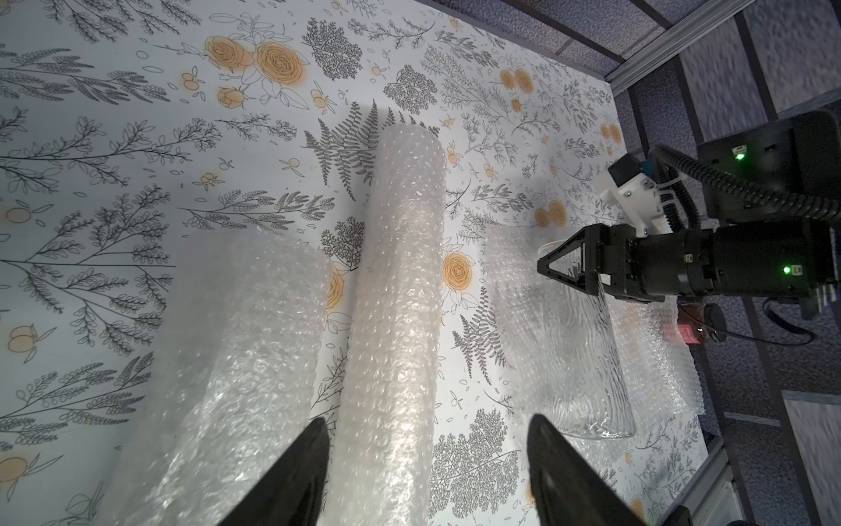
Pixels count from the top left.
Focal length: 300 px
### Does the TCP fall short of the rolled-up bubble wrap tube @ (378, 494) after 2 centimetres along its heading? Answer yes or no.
yes

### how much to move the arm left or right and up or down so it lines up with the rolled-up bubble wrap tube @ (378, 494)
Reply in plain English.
You point straight at the rolled-up bubble wrap tube @ (378, 494) after moving 2.9 centimetres to the left and 11.8 centimetres down.

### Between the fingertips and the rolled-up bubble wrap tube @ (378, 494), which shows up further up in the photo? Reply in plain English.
In the photo, the fingertips appear further up.

